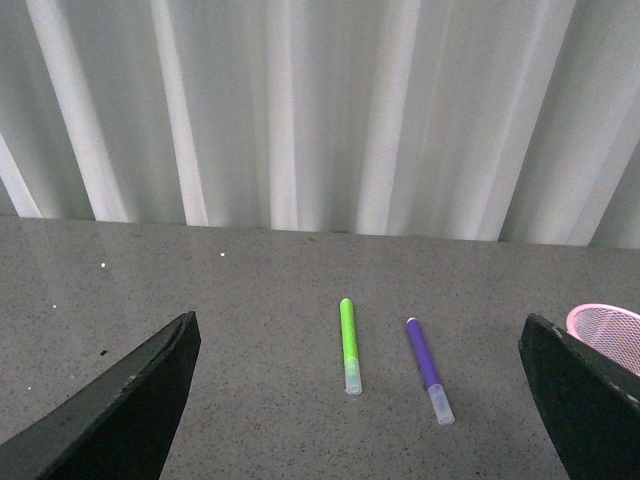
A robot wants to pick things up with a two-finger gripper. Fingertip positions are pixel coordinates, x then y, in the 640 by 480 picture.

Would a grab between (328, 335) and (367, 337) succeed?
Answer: Yes

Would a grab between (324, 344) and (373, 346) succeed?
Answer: Yes

